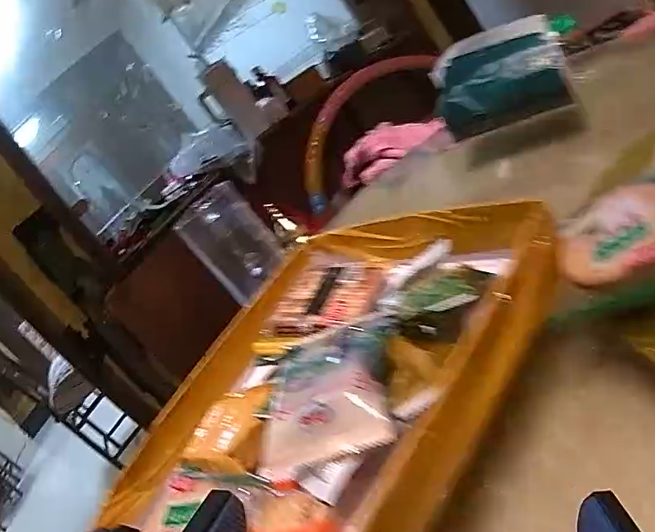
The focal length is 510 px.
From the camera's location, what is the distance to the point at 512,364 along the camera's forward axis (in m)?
0.214

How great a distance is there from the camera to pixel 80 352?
1.232 meters

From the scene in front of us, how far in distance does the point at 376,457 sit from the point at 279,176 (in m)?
1.213

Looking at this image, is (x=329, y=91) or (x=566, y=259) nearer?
(x=566, y=259)

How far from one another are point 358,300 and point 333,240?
9.0cm

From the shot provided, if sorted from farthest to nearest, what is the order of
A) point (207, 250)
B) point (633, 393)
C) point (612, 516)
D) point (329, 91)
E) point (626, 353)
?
point (329, 91), point (207, 250), point (626, 353), point (633, 393), point (612, 516)

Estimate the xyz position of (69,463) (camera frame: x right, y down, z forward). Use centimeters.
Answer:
(-181.4, 123.4, 298.5)

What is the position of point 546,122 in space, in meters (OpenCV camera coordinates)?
(0.232, -0.168, 0.514)

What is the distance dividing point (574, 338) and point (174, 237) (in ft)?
3.869

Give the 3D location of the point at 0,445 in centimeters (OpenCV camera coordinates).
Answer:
(-307.2, 142.7, 376.8)

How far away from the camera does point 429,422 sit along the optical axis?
0.184m

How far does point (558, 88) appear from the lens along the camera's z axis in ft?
1.430

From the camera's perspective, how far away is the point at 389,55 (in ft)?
5.005

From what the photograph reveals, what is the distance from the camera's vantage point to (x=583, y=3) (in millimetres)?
1427

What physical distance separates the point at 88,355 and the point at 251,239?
922mm

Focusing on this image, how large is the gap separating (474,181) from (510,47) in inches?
5.74

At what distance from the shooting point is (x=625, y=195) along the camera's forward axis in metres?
0.232

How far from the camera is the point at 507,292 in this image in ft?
0.723

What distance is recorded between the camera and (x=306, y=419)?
225mm

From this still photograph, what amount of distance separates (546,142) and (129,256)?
1.069m

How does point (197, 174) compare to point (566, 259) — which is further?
point (197, 174)

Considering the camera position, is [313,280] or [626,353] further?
[313,280]

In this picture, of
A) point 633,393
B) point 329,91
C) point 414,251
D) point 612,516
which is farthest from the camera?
point 329,91
